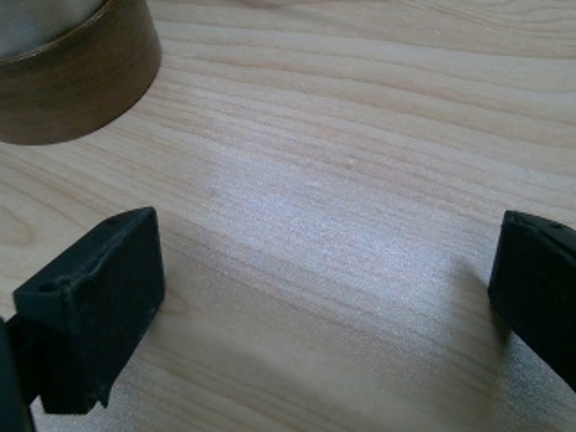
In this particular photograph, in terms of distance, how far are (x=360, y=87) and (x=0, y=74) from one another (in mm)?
102

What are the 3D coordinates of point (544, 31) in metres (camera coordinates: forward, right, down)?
(0.143, 0.095, -0.068)

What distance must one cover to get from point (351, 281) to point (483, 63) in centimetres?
9.4

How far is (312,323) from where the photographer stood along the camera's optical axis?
9.6cm

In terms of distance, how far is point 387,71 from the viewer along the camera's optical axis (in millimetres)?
134

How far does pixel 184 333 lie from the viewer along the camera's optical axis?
9.6 centimetres

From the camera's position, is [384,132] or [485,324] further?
[384,132]

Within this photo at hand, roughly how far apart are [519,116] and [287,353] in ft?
0.342

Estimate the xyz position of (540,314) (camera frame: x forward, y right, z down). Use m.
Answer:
(0.073, 0.048, 0.019)

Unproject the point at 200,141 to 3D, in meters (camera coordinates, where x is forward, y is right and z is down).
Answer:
(0.122, -0.027, -0.023)

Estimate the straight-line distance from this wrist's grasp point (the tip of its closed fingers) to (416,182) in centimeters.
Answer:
3.2

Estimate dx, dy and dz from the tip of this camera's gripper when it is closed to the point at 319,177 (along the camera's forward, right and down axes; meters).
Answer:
(0.003, -0.001, -0.018)

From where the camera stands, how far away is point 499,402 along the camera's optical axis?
0.088 m

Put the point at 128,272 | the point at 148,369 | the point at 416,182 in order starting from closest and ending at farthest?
the point at 128,272
the point at 148,369
the point at 416,182

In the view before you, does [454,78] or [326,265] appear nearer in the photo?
[326,265]

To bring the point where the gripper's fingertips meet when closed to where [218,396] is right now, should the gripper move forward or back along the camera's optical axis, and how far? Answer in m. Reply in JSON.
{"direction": "back", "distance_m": 0.023}

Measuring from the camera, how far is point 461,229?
0.351 ft

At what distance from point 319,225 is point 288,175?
0.019 metres

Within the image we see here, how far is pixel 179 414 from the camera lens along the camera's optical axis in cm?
8.8

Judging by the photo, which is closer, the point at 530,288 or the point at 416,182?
the point at 530,288

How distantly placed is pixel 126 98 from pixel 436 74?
0.103 m

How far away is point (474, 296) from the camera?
0.099m

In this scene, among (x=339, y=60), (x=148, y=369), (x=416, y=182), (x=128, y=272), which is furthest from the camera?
(x=339, y=60)

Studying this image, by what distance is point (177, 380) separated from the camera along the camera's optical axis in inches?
3.57

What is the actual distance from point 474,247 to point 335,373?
50mm

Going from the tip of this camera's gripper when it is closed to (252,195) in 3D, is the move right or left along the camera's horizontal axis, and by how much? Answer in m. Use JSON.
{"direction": "left", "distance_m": 0.020}

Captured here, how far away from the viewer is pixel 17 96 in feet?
0.343
